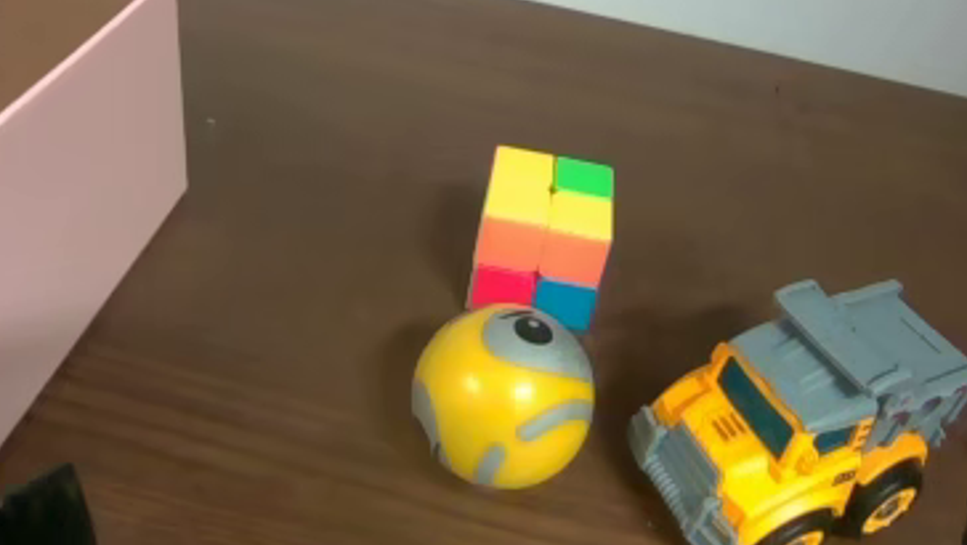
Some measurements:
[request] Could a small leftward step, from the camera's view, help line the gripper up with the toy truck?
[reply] No
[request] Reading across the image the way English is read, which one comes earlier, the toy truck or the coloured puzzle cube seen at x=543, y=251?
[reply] The coloured puzzle cube
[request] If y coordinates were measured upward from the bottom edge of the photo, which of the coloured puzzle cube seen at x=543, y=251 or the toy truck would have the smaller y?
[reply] The toy truck
